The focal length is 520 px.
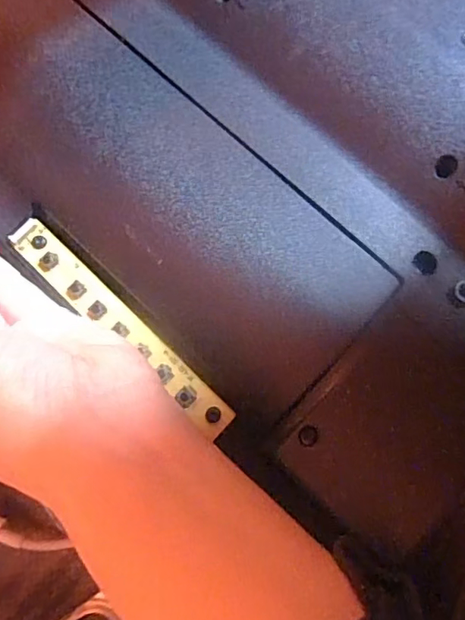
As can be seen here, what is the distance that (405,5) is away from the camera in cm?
18.8

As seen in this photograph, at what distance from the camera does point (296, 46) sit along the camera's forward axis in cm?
19.8

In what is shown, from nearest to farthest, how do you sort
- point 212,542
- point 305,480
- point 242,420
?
point 212,542, point 305,480, point 242,420

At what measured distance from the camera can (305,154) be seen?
20.1 cm

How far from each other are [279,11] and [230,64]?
0.029 metres

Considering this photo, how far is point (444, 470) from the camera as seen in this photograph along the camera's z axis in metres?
0.207

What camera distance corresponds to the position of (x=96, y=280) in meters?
0.227

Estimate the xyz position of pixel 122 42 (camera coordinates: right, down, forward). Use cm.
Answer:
(-4.7, -11.5, 21.6)

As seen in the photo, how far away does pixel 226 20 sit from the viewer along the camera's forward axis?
0.207 meters

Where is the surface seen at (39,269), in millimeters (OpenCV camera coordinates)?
(-83, -18, 229)

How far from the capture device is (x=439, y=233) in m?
0.191

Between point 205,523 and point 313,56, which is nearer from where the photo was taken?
point 205,523

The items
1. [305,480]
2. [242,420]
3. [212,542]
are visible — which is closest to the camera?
[212,542]

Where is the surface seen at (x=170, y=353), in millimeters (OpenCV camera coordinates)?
(-25, 17, 220)

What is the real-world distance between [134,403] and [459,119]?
15.9 cm

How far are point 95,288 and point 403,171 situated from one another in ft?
0.447

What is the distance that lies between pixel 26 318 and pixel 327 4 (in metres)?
0.171

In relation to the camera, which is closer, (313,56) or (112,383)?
(112,383)

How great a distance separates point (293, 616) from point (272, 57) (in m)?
0.195

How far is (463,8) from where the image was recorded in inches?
7.36

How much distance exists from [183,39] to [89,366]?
0.140 m

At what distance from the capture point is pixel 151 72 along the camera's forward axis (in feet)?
0.701

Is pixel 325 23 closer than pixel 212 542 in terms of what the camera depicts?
No
